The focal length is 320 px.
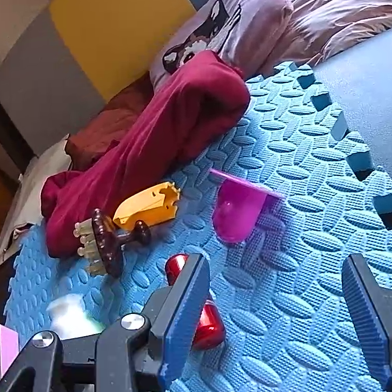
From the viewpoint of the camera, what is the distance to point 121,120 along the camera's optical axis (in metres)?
0.696

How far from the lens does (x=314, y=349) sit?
156 millimetres

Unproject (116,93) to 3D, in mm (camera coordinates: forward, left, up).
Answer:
(914, 253, 302)

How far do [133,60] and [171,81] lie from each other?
1.852 ft

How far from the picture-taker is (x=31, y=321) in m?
0.367

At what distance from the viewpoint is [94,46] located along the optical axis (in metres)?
0.835

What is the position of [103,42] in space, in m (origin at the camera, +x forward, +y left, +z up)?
(0.827, 0.293, 0.429)

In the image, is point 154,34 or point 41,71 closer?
point 154,34

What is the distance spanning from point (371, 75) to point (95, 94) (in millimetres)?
841

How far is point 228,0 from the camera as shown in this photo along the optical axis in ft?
1.901

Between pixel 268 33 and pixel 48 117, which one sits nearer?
pixel 268 33

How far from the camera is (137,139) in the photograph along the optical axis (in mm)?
334

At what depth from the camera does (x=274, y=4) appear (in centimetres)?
42.4

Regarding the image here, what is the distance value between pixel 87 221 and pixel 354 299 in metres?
0.239

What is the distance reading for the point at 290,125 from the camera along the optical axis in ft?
0.911

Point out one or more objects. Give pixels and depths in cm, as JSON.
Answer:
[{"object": "magenta cup", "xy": [238, 210], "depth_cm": 21.2}]

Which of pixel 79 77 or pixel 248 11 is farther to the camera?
pixel 79 77

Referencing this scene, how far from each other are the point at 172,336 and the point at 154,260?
7.95 inches
